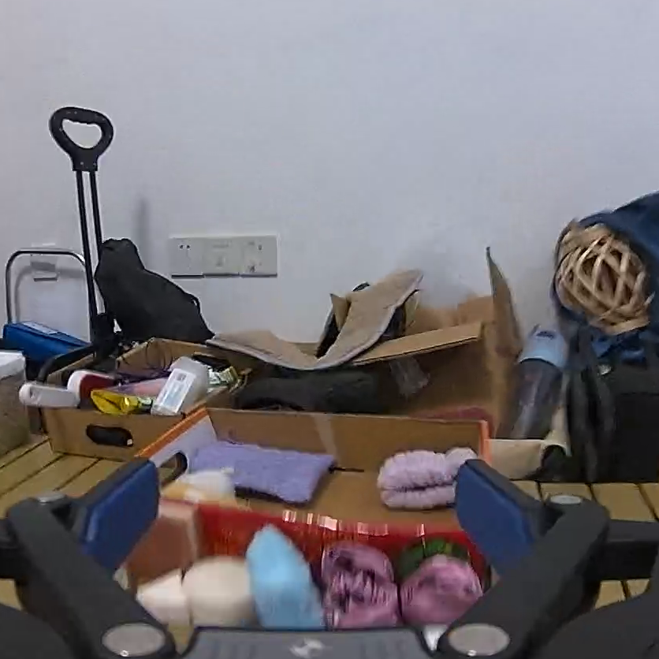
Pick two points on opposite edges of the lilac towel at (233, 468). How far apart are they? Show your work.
Real size ≈ 13.9 cm
Edges: (188, 463), (319, 480)
Apparent size = sqrt((319 - 188)^2 + (480 - 463)^2) = 132 px
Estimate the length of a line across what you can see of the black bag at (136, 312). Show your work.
Real size ≈ 13.2 cm
Edges: (120, 331), (166, 279)
Apparent size = sqrt((166 - 120)^2 + (331 - 279)^2) = 69 px
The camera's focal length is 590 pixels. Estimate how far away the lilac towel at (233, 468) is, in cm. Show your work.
Distance = focal length * real size / apparent size = 590 * 13.9 / 132 = 62.1 cm
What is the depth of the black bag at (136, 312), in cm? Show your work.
Distance = focal length * real size / apparent size = 590 * 13.2 / 69 = 112.9 cm
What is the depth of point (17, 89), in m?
1.301
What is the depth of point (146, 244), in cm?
129.4
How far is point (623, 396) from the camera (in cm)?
73.5
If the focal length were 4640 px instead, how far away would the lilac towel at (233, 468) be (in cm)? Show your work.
Distance = focal length * real size / apparent size = 4640 * 13.9 / 132 = 488.6 cm
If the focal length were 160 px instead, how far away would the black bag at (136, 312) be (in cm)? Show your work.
Distance = focal length * real size / apparent size = 160 * 13.2 / 69 = 30.6 cm
